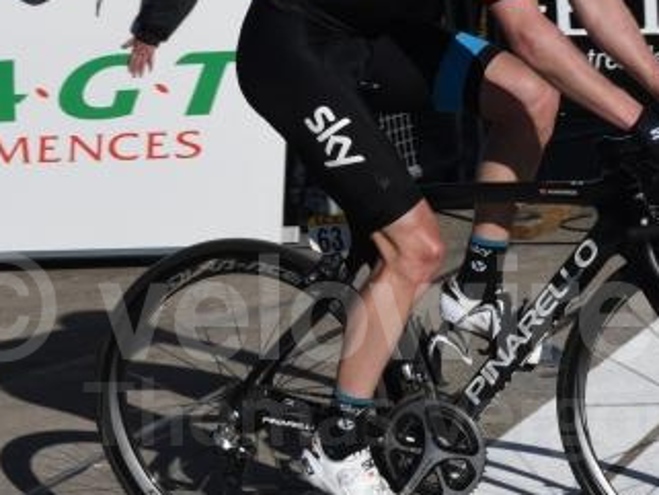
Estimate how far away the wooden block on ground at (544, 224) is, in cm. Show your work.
Opposite edges: (514, 222), (572, 217)
Real size ≈ 27.4 cm
Size in the image = √((572 − 514)² + (222 − 217)²) = 58 px
Focal length ≈ 2060 px
Distance from the camera = focal length × real size ÷ size in the image = 2060 × 27.4 ÷ 58 = 973.2 cm
